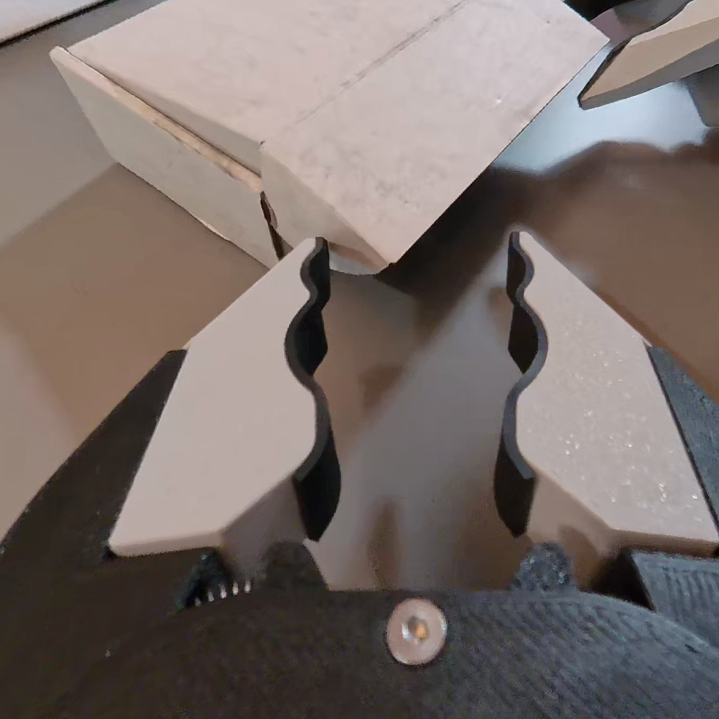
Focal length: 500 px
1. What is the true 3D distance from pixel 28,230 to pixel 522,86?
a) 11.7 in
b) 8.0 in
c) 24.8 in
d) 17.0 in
b
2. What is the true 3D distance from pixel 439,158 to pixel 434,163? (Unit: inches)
0.1 in
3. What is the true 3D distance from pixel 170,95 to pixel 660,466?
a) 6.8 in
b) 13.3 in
a
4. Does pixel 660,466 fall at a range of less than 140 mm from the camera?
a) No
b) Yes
b
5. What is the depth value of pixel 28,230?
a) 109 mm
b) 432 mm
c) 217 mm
c
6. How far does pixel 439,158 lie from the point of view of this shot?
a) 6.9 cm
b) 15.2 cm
b
